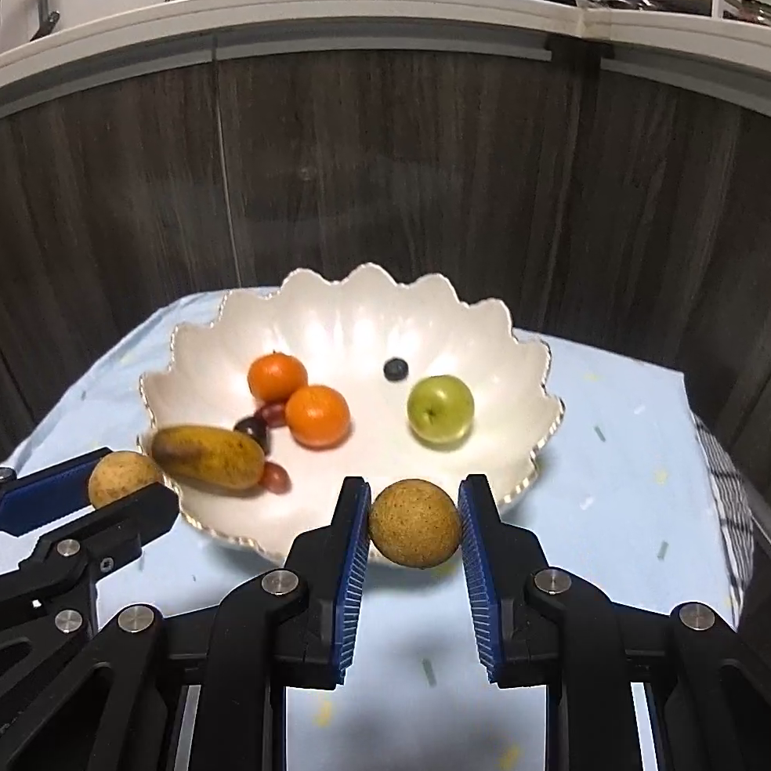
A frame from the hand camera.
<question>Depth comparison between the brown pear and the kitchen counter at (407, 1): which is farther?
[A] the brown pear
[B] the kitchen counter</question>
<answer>[B]</answer>
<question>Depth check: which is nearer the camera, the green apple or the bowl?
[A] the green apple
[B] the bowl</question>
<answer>[A]</answer>
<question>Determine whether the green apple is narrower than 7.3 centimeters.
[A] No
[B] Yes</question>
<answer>[B]</answer>
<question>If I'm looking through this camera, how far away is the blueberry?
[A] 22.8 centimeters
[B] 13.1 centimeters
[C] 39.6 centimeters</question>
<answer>[C]</answer>
